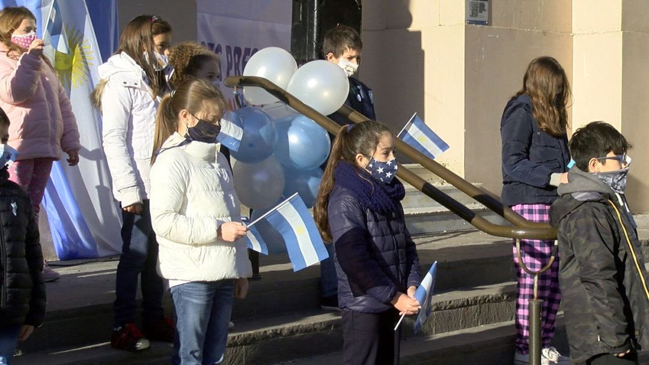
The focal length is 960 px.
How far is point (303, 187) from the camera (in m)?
5.016
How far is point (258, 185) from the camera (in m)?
4.750
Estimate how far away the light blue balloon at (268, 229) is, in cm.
470.7
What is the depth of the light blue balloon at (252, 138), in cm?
468.0
